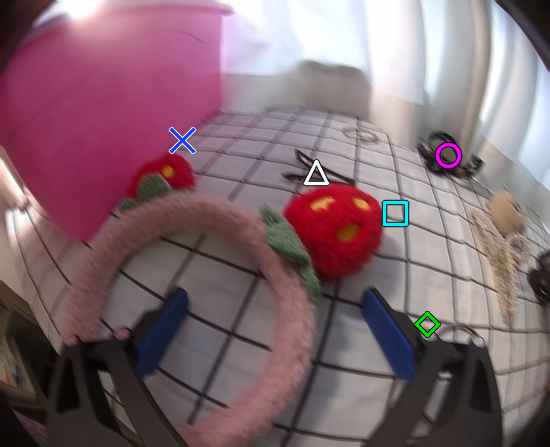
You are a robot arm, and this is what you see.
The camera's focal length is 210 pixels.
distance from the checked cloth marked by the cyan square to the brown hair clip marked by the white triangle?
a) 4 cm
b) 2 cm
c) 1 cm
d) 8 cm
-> d)
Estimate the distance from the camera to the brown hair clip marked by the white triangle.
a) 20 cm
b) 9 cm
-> a)
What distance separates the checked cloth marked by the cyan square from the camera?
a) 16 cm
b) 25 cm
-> a)
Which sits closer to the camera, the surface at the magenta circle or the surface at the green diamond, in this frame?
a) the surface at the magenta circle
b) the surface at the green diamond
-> b)
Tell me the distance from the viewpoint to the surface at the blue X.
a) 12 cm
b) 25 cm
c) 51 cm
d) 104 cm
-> b)
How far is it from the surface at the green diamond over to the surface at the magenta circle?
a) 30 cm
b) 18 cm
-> a)
